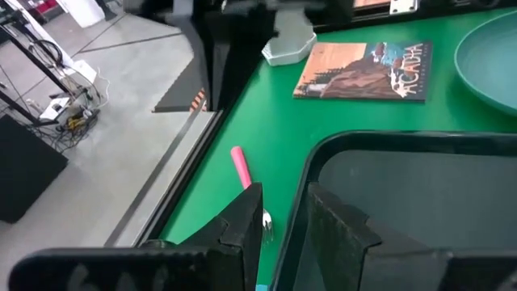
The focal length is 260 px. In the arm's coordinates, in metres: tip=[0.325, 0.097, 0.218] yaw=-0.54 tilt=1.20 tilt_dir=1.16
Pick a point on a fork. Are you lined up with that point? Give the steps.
Fork: pixel (240, 165)
Spot straight below the gripper: below the picture
Offset right in the picture ≈ -0.106 m
Offset up in the picture ≈ 0.219 m
Picture right, in the arm's axes = (cos(yaw), sin(yaw)) = (cos(-0.54), sin(-0.54)) = (0.858, -0.514)
Picture up, in the arm's axes = (-sin(yaw), cos(yaw)) = (0.514, 0.858)
Move = offset right × picture right + offset up × picture up = -0.106 × (0.858, -0.514) + 0.219 × (0.514, 0.858) = (0.022, 0.242) m
Goal = tip + move = (0.325, 0.097) + (0.022, 0.242) = (0.347, 0.339) m
Length of the move = √(0.022² + 0.242²) = 0.243 m
Lined up (within 0.02 m)? 0.243 ≥ 0.02, so no
